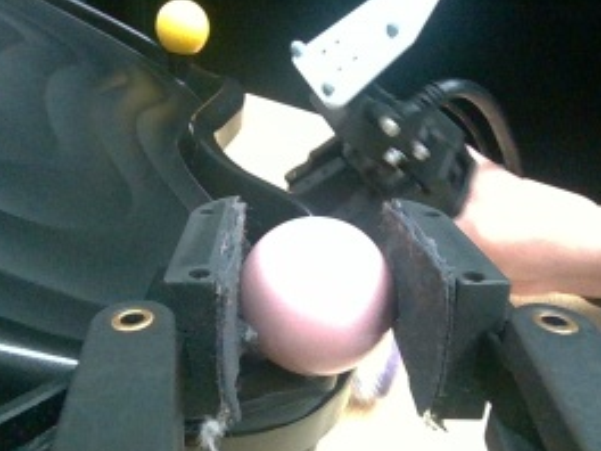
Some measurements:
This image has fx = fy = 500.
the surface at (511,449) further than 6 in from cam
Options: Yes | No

No

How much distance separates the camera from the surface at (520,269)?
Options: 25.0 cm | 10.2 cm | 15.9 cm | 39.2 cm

25.0 cm

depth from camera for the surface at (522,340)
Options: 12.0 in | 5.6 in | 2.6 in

2.6 in

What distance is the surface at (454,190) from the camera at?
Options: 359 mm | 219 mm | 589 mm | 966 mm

219 mm

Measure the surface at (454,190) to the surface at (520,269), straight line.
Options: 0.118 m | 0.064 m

0.064 m

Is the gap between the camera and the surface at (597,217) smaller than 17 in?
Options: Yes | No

Yes

